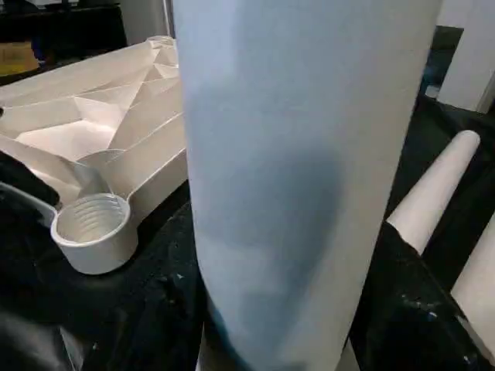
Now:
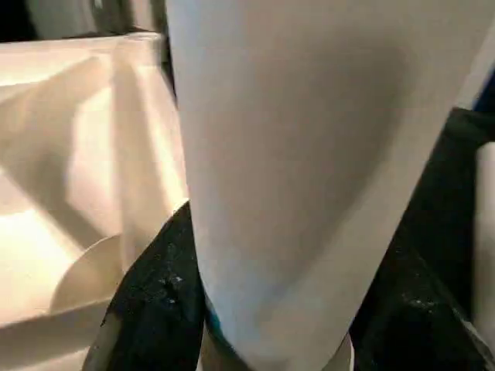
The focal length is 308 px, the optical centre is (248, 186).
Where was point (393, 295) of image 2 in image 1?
on the gripper
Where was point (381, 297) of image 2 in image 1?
on the gripper
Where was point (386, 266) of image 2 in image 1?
on the gripper
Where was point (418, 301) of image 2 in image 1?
on the gripper
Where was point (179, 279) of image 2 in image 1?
on the gripper
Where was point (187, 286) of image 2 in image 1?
on the gripper
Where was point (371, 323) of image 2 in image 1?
on the gripper
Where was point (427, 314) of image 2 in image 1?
on the gripper
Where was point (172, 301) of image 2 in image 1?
on the gripper
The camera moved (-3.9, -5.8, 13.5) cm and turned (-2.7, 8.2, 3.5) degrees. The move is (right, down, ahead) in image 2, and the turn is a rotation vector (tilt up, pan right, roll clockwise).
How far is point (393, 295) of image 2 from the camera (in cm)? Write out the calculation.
Match in image 1: it moves with the camera, so can't triangulate
Depth ≈ 6.7 cm
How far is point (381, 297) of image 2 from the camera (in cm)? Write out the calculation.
Match in image 1: it moves with the camera, so can't triangulate
Depth ≈ 6.9 cm
